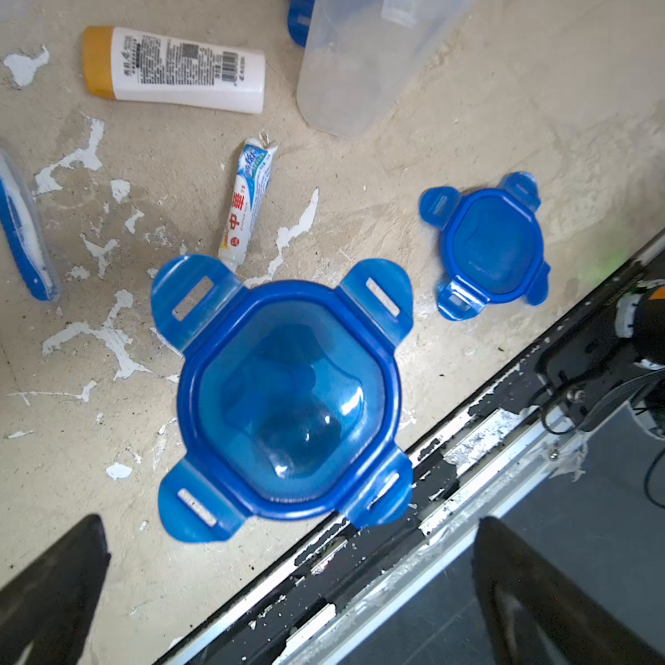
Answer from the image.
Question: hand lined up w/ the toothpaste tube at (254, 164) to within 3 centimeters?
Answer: no

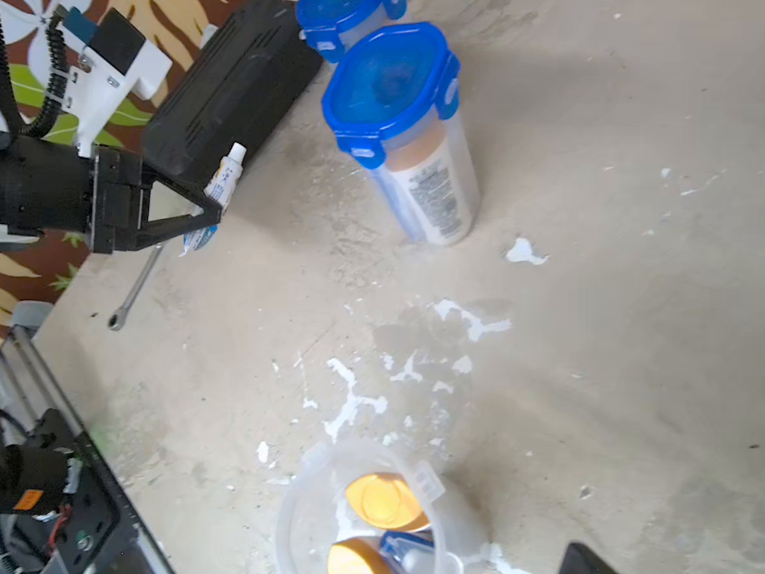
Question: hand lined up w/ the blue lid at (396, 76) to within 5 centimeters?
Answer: no

